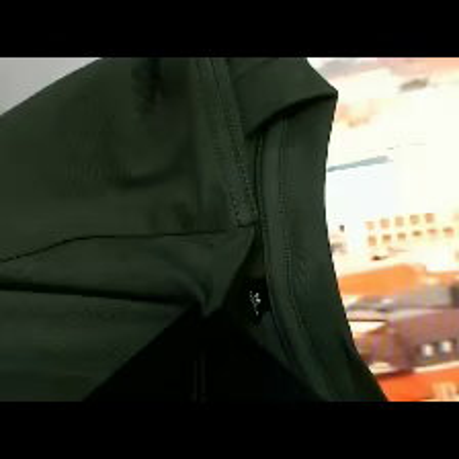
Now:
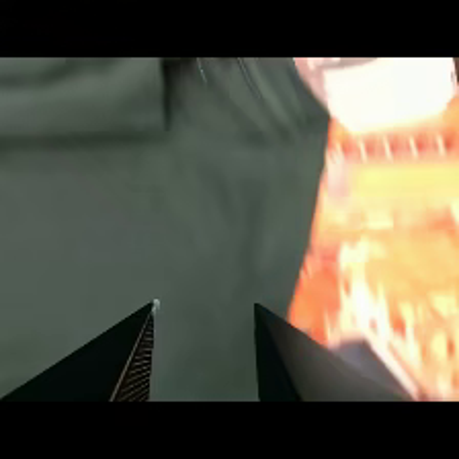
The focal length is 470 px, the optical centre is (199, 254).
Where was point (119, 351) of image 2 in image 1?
on the gripper
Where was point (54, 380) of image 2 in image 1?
on the gripper
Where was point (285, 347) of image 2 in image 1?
on the gripper
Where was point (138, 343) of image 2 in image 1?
on the gripper
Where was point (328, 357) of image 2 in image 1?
on the gripper
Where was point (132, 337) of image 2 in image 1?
on the gripper
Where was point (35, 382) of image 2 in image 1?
on the gripper
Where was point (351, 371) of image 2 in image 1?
on the gripper
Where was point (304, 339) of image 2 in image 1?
on the gripper
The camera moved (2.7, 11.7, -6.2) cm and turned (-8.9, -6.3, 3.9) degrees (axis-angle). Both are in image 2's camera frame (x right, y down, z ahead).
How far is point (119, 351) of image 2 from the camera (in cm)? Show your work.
In image 1: it moves with the camera, so can't triangulate
Depth ≈ 14.9 cm
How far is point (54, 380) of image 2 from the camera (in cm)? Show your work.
In image 1: it moves with the camera, so can't triangulate
Depth ≈ 12.9 cm
